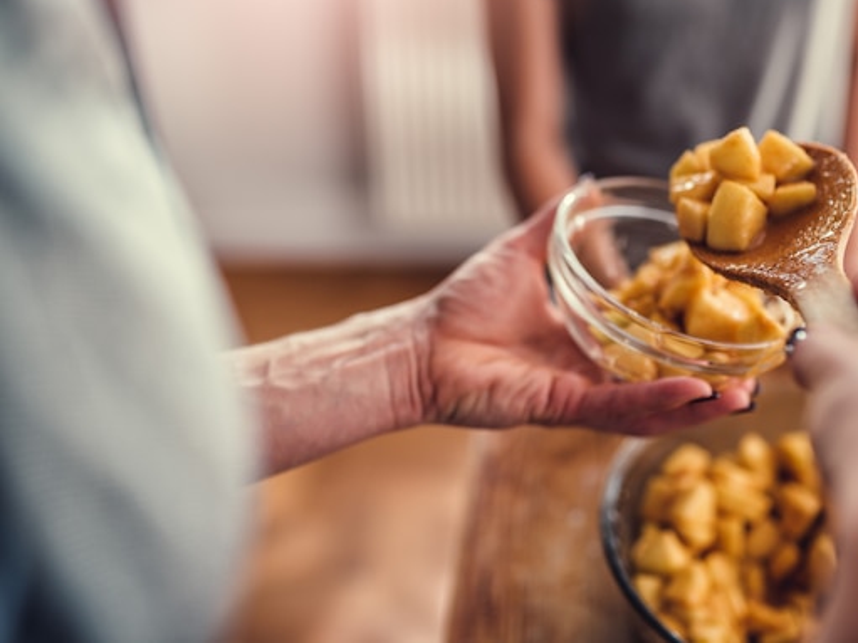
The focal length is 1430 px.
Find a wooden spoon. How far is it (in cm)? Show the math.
Position in the image: (806, 250)
Endpoints: (793, 306), (833, 148)
Size in pixels = sqrt((833 - 793)^2 + (306 - 148)^2) = 163 px
True size: about 7.0 cm
Distance from the camera = focal length * true size / size in pixels = 1430 * 7.0 / 163 = 61.4 cm
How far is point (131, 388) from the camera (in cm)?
55.2
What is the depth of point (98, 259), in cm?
54.3
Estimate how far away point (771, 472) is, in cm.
74.1
